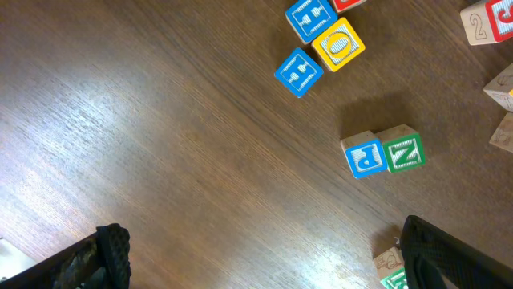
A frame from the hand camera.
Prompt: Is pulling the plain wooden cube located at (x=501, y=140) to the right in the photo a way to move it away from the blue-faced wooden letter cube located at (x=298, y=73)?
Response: yes

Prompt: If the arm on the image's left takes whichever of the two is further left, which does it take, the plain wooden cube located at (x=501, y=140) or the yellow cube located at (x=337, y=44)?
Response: the yellow cube

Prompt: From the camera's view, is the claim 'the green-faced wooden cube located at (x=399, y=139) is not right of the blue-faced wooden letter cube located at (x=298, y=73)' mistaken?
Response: yes

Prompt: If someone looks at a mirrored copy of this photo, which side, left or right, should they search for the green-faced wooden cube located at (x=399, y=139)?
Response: left

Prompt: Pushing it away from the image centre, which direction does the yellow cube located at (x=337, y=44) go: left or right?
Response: right

